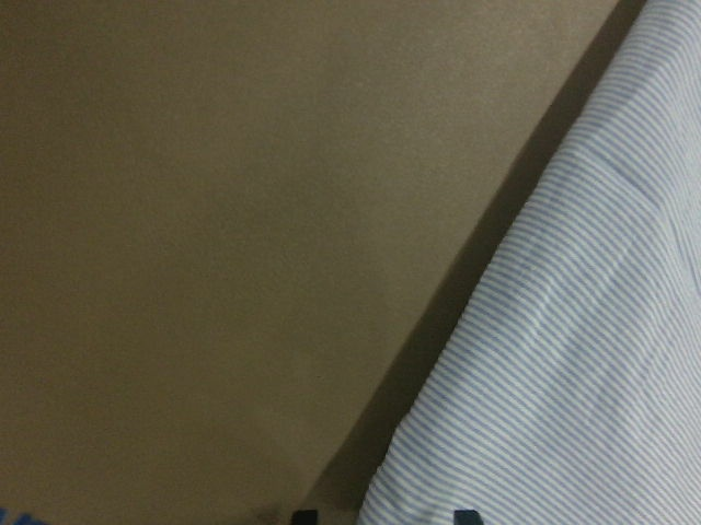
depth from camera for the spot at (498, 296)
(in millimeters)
155 millimeters.
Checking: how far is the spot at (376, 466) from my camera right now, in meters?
0.165 meters.
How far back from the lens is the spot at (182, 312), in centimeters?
12.9 centimeters.
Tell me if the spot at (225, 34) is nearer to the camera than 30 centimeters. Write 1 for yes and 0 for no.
1
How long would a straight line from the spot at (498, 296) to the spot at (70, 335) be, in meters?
0.116 meters.
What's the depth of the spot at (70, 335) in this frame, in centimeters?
11.8 centimeters.
